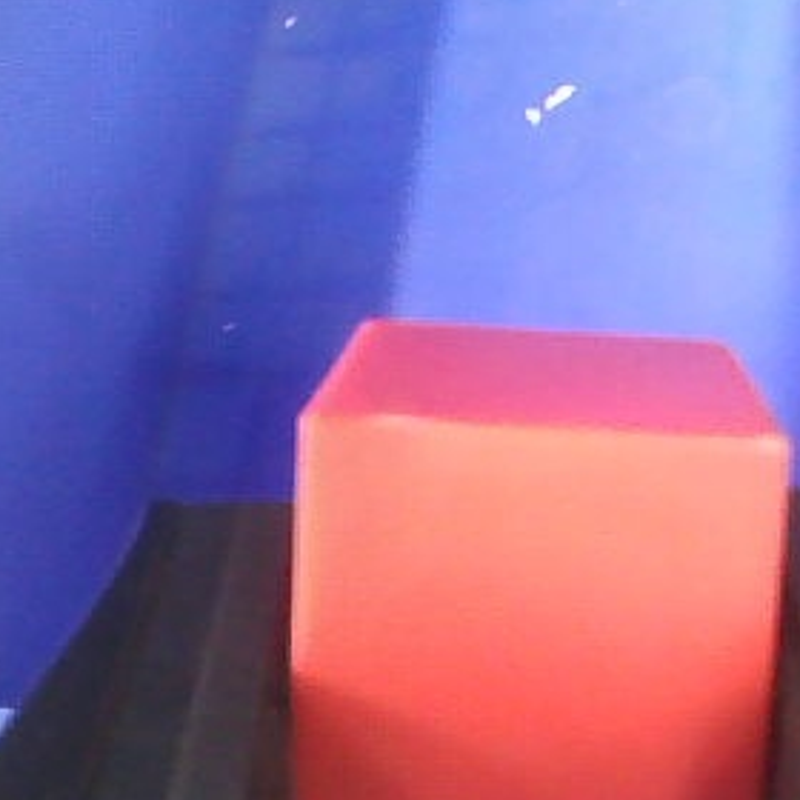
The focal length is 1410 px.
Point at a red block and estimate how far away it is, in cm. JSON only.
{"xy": [535, 607], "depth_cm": 9.6}
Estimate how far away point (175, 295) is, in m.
0.429
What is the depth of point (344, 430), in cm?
9.4
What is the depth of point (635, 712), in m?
0.099
